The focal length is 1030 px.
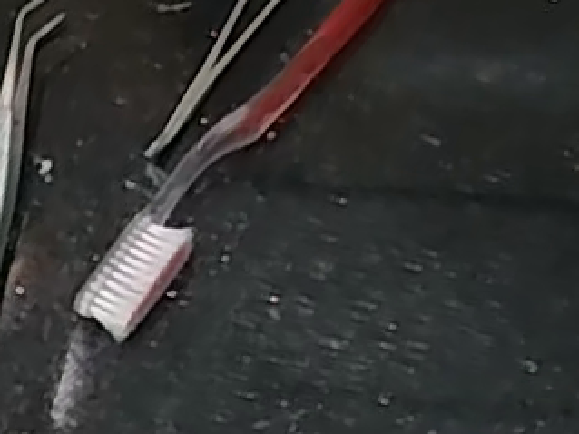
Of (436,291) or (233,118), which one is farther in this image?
(233,118)

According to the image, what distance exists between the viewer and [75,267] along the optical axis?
1.049 ft

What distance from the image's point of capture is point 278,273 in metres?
0.314

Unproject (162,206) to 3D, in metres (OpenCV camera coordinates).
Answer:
(-0.040, -0.003, 0.327)

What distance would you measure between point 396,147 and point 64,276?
113mm

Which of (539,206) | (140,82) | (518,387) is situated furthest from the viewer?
(140,82)

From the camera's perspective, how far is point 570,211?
1.058ft

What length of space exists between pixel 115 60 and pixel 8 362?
0.118m

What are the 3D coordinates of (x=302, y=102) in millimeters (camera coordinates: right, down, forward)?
(4, -39, 351)

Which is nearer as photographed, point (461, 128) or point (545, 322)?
point (545, 322)

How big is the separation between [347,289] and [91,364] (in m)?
0.077

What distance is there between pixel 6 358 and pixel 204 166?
0.277 ft

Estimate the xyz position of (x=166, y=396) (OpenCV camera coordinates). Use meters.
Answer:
(-0.034, 0.050, 0.294)

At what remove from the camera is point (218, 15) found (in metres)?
0.378

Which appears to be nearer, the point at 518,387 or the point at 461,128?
the point at 518,387

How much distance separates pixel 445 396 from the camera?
0.953 ft

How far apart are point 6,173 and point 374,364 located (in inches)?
5.13

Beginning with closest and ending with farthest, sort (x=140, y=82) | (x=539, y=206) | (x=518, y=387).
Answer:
(x=518, y=387) < (x=539, y=206) < (x=140, y=82)

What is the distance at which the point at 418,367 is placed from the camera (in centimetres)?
29.5

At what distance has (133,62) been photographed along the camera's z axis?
367mm

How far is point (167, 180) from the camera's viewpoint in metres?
0.333

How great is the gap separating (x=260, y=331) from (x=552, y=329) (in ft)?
0.280

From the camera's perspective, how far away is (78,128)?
0.349m
